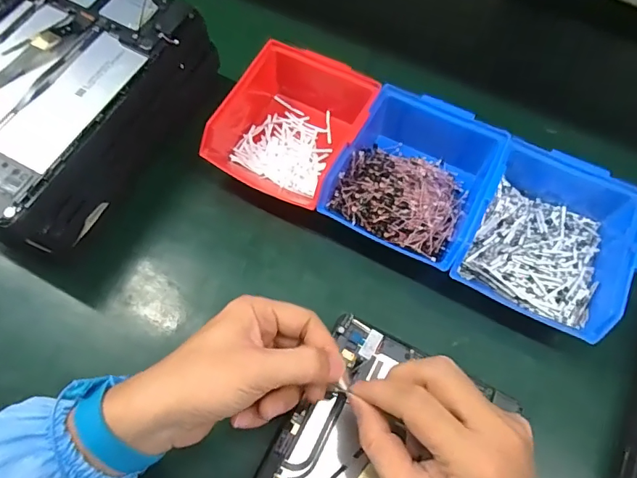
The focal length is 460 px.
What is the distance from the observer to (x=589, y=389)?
377 mm

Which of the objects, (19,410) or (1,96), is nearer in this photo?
(19,410)

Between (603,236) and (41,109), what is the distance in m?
0.484

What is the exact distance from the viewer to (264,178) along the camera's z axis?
43.4 cm

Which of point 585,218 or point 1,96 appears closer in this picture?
point 1,96

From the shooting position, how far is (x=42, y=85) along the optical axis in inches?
14.09

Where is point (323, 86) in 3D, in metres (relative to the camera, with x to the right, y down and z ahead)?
(0.005, -0.156, 0.474)

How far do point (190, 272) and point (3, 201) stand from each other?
0.152 m

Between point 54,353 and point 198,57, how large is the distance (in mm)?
287

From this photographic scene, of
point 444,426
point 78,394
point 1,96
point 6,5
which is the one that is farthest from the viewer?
point 6,5

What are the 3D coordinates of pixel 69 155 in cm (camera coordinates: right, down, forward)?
(-18.5, -6.2, 33.5)

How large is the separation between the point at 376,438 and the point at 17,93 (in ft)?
1.195

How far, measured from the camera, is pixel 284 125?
1.525 feet

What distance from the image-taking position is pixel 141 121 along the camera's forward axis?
1.294 feet

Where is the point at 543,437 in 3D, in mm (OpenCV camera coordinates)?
(176, 156, 360)

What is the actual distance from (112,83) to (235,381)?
10.13 inches

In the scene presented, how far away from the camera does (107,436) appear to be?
254mm

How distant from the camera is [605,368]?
386 millimetres

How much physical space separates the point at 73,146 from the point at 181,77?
0.125 meters

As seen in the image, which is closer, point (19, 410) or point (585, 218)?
point (19, 410)

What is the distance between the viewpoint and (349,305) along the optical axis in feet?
1.326

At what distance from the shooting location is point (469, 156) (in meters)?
0.450

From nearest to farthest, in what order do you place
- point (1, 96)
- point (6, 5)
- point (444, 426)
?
point (444, 426) < point (1, 96) < point (6, 5)
